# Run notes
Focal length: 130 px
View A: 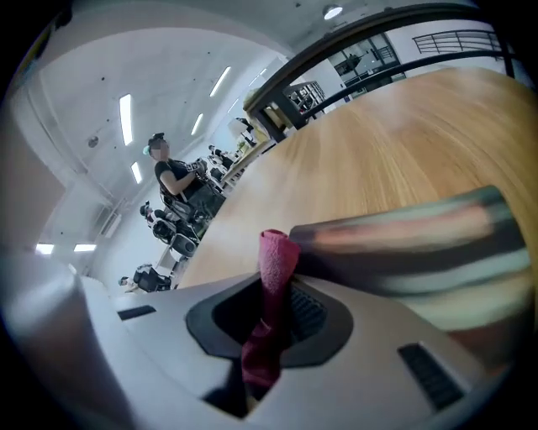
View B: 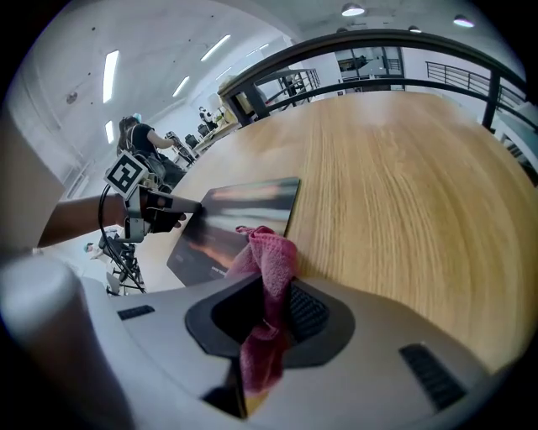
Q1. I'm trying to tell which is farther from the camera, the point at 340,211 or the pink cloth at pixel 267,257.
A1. the point at 340,211

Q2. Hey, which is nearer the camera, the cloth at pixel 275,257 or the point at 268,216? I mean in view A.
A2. the cloth at pixel 275,257

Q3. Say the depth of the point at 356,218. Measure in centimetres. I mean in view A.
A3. 11.9 centimetres

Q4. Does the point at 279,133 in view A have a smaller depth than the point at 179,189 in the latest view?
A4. no

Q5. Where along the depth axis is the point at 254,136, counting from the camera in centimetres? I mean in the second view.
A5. 41.0 centimetres

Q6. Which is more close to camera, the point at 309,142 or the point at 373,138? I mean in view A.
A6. the point at 373,138

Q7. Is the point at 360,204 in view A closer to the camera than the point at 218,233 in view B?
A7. yes

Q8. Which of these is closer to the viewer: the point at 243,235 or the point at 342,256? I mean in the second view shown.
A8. the point at 342,256

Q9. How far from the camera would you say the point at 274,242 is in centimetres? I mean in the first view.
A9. 10.2 centimetres

